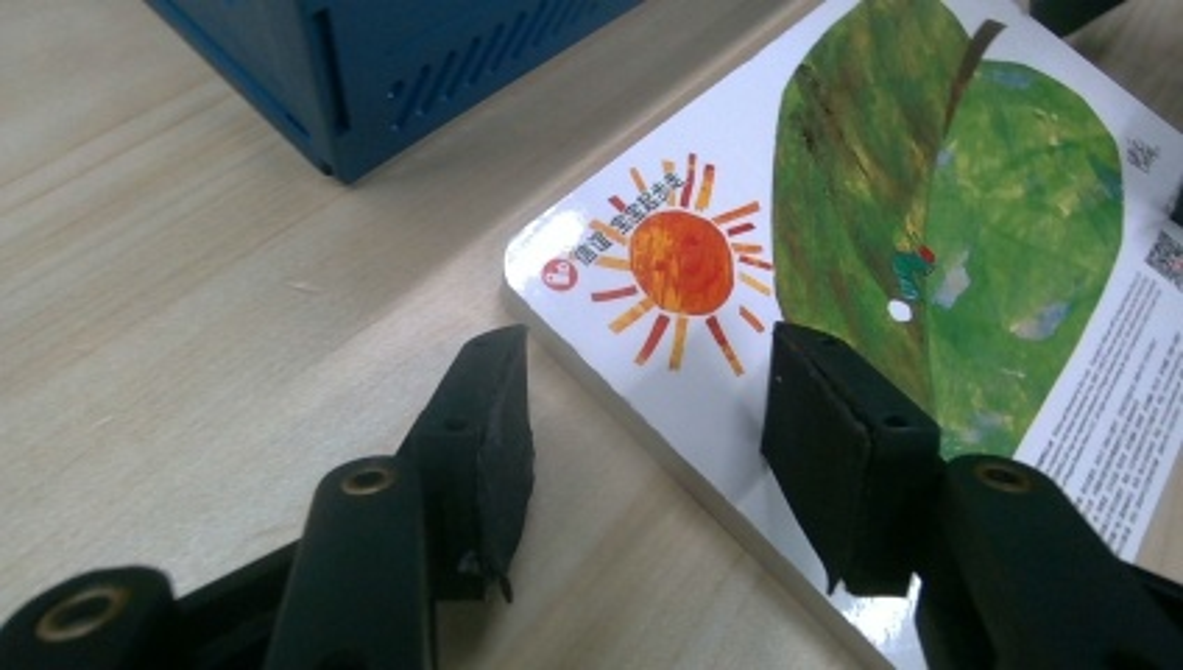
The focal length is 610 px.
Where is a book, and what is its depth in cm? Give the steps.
Position in the image: (902, 194)
Endpoints: (715, 86), (1146, 528)
Size in pixels = sqrt((1146 - 715)^2 + (528 - 86)^2) = 617 px
Physical size: about 13.3 cm
Depth = focal length * physical size / size in pixels = 610 * 13.3 / 617 = 13.1 cm
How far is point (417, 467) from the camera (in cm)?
7.0
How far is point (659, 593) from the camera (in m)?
0.11
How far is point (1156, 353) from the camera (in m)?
0.14
